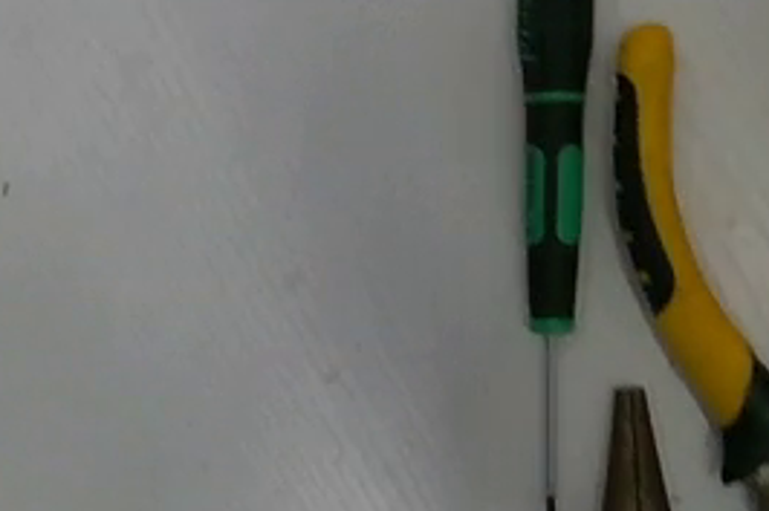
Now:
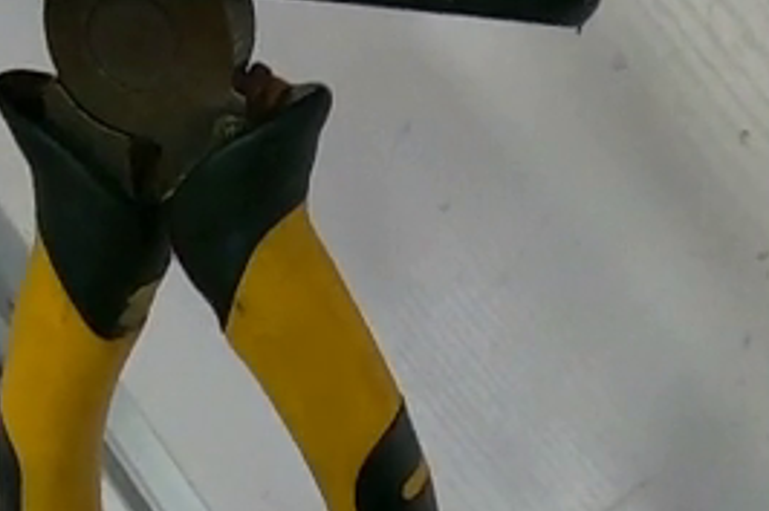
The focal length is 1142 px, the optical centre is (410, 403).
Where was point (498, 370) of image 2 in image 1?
out of view
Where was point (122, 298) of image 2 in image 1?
moved
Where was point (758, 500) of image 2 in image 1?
out of view
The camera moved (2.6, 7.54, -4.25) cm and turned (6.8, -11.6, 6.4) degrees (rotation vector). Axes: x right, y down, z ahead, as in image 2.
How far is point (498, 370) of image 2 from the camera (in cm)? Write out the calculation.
Same point in image 1: out of view, so can't triangulate
Depth ≈ 29.4 cm
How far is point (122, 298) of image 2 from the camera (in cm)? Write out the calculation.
Same point in image 1: it moved, so can't triangulate
Depth ≈ 11.7 cm
